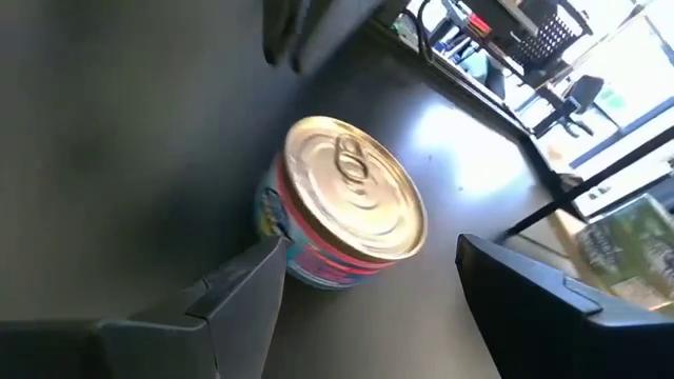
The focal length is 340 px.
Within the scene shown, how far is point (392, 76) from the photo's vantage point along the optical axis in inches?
17.31

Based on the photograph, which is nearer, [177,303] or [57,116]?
[177,303]

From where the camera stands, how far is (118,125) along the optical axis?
0.528 ft

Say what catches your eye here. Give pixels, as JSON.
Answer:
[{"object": "gold pull-tab lid", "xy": [358, 188]}]

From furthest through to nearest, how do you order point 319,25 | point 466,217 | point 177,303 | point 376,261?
point 466,217 → point 376,261 → point 319,25 → point 177,303

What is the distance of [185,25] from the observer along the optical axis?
24.2 centimetres

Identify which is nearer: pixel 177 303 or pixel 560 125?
pixel 177 303

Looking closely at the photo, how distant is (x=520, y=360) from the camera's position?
7.5 centimetres

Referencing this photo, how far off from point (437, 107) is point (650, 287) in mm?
299

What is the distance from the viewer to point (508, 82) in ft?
8.770

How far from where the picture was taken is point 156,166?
6.29 inches

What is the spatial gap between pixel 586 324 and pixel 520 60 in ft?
8.028

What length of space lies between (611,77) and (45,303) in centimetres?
395.9

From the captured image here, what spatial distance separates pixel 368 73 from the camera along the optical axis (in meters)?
0.396

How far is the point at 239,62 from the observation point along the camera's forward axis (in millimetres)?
254

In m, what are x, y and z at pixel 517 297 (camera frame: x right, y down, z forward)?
(0.038, 0.023, 0.075)

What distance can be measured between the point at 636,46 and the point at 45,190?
153.34 inches

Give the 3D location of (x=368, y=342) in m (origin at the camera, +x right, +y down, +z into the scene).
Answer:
(0.012, 0.075, 0.170)
